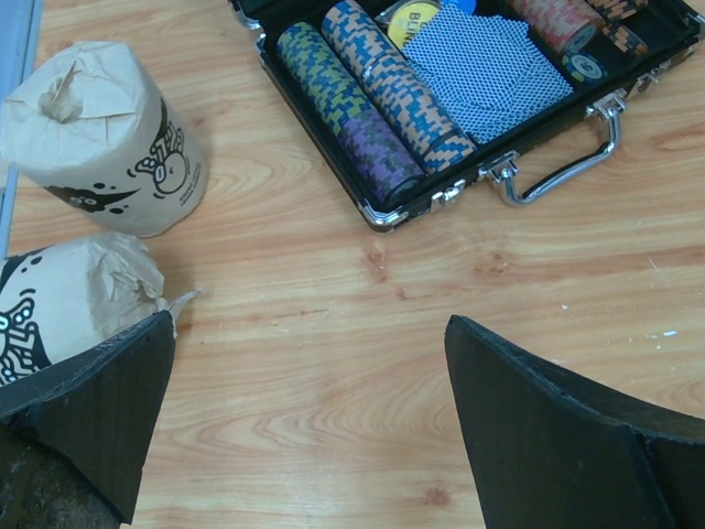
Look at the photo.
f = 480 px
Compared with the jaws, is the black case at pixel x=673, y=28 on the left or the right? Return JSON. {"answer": "right"}
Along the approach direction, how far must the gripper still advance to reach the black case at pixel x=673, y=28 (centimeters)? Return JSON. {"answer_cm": 29.8}
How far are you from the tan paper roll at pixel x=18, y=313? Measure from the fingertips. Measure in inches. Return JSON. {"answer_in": 8.8}
